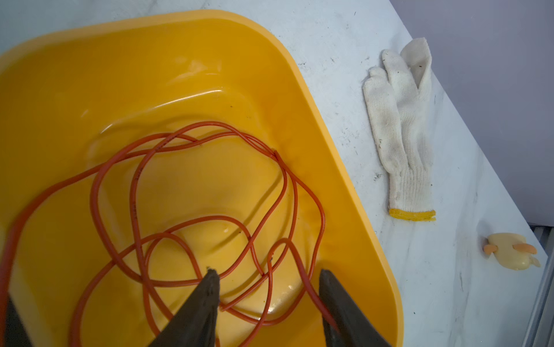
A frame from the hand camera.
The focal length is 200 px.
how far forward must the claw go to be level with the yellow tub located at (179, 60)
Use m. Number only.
0.090

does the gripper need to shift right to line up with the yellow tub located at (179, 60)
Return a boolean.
False

